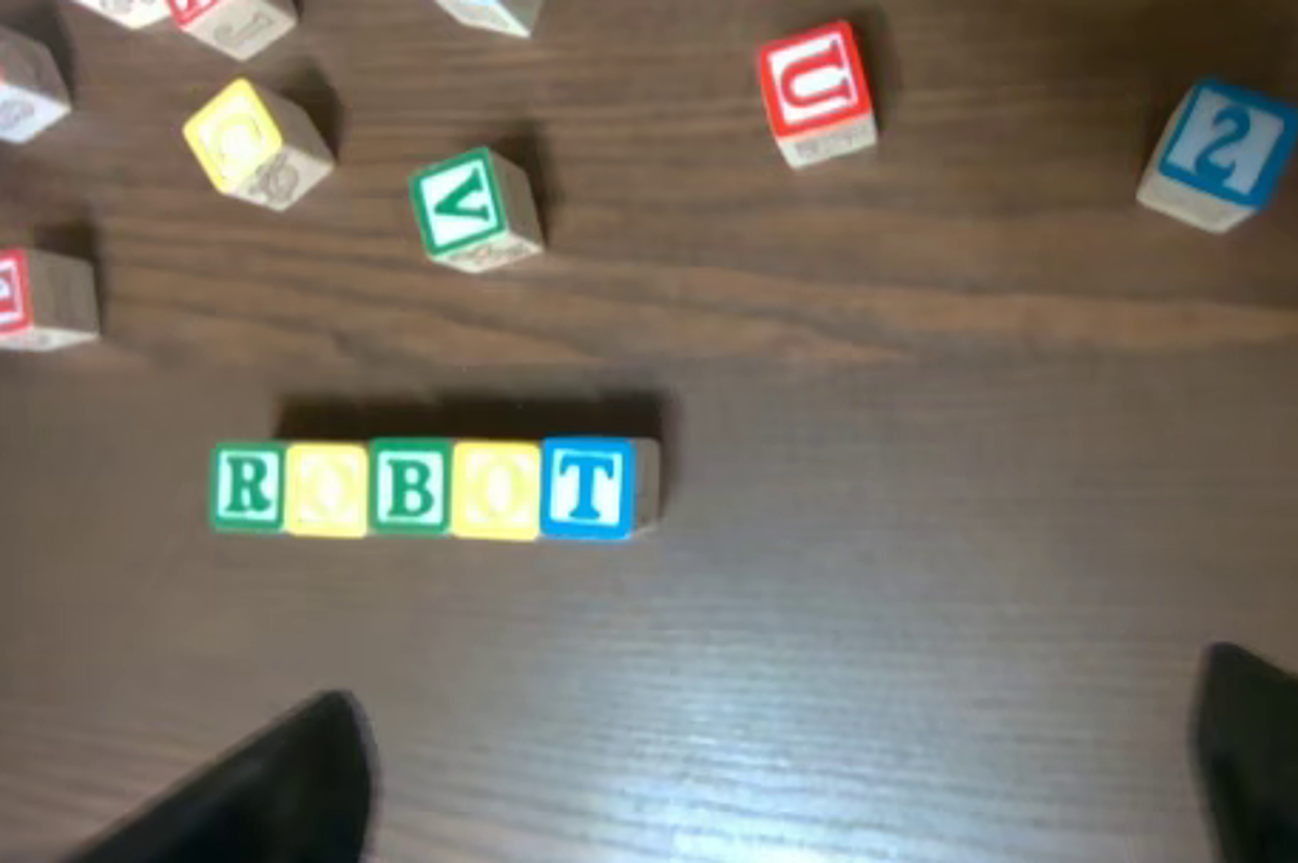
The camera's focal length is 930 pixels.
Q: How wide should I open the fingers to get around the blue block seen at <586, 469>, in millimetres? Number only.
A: 30
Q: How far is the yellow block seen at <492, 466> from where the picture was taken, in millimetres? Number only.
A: 292
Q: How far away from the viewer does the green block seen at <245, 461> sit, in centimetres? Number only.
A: 31.0
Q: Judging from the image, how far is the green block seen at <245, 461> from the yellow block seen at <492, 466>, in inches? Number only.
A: 3.6
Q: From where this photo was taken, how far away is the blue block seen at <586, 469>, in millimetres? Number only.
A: 286
